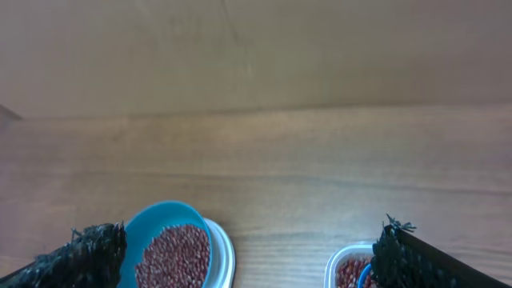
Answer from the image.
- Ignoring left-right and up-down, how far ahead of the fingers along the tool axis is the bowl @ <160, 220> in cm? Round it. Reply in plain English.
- The bowl @ <160, 220> is 26 cm ahead.
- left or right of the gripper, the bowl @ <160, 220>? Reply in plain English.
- It's left for the bowl @ <160, 220>.
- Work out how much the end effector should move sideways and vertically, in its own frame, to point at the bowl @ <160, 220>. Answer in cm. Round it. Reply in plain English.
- Go 16 cm to the left and 22 cm down.
